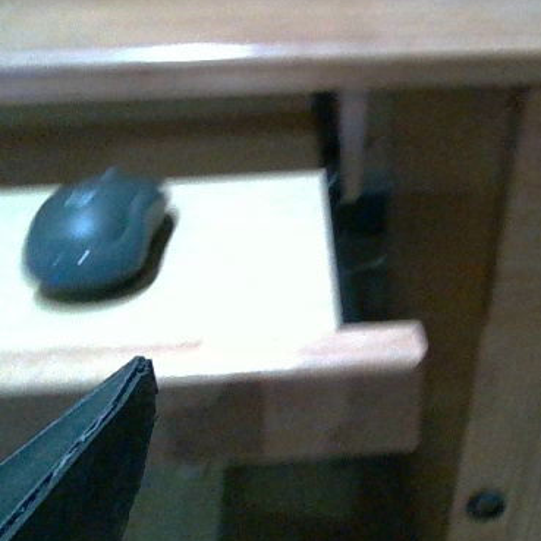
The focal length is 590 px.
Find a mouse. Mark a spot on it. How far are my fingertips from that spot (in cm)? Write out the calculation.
Where the fingertips would meet: at (386, 380), depth ≈ 10.0 cm
Mouse: at (91, 233), depth ≈ 25.7 cm
Ahead = object depth - fingertip depth = 25.7 - 10.0 = 15.7 cm
Right of the fingertips ≈ -11.8 cm
Down from the fingertips ≈ -2.9 cm
Straight-line distance = sqrt(ahead^2 + right^2 + down^2) = sqrt(15.7^2 + (-11.8)^2 + (-2.9)^2) = 19.9 cm
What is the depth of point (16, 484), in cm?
7.0
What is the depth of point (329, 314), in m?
0.250
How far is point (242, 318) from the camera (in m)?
0.249
